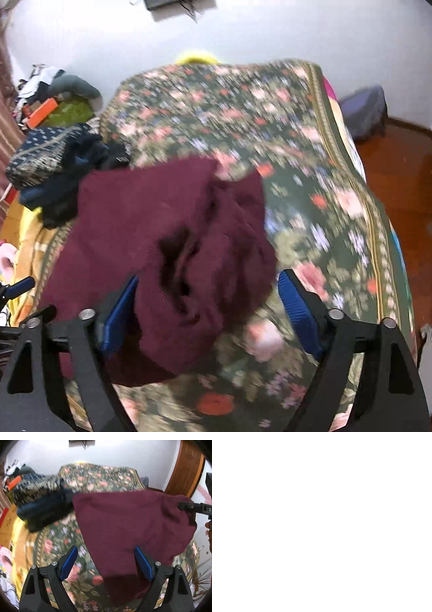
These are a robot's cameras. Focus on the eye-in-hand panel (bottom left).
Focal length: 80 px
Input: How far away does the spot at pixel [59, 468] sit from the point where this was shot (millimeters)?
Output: 913 millimeters
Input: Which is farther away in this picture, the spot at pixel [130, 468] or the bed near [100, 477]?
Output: the spot at pixel [130, 468]
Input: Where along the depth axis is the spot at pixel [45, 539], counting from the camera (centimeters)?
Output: 23.7 centimeters
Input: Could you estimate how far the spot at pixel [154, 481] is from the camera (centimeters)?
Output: 143.1 centimeters
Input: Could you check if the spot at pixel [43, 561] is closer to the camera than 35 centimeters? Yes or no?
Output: yes
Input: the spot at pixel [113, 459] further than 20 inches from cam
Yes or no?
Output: yes
